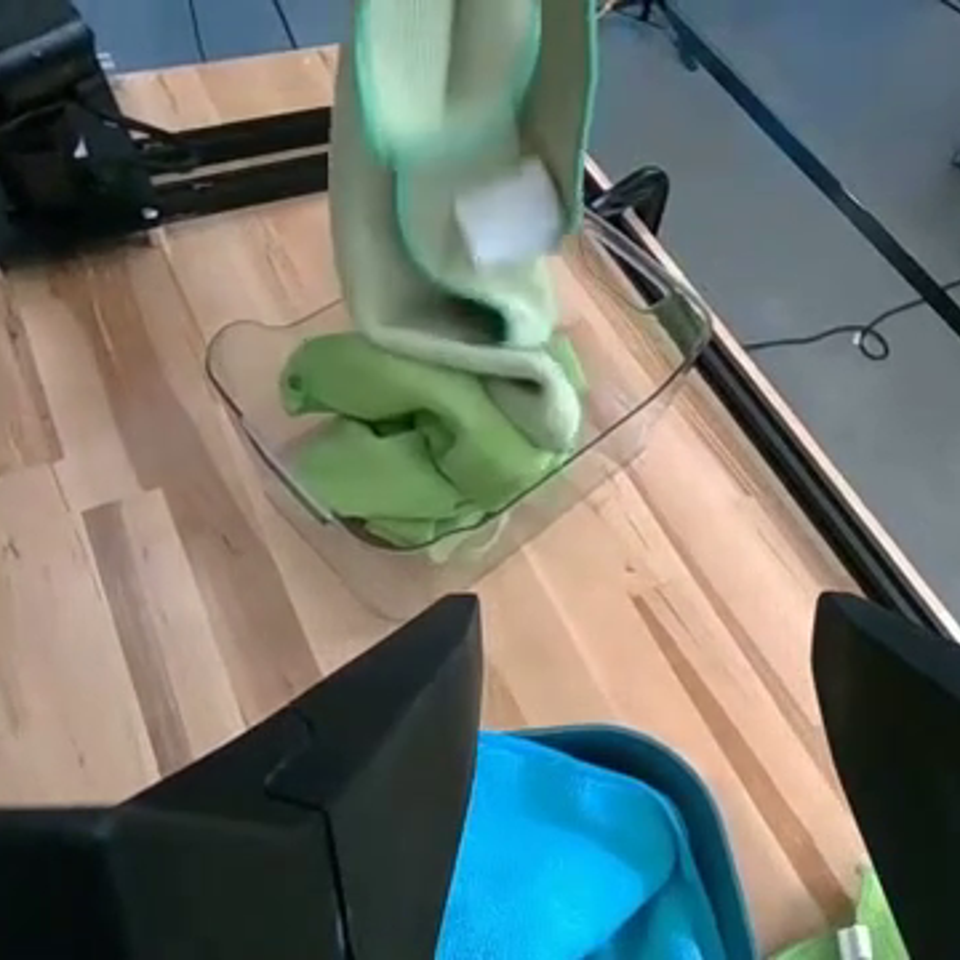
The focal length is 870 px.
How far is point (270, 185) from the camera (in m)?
0.66
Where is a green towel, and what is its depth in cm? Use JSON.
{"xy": [422, 462], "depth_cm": 44.5}
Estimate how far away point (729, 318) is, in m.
1.92
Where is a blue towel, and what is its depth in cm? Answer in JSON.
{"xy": [577, 884], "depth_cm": 32.7}
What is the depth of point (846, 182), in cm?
226.9
